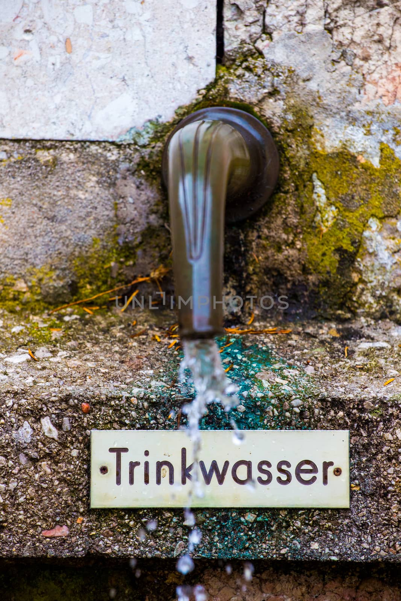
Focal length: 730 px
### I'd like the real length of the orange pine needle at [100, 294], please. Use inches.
approximately 2.8 inches

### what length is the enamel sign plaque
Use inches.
approximately 5.5 inches

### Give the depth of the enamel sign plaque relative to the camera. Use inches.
approximately 15.5 inches

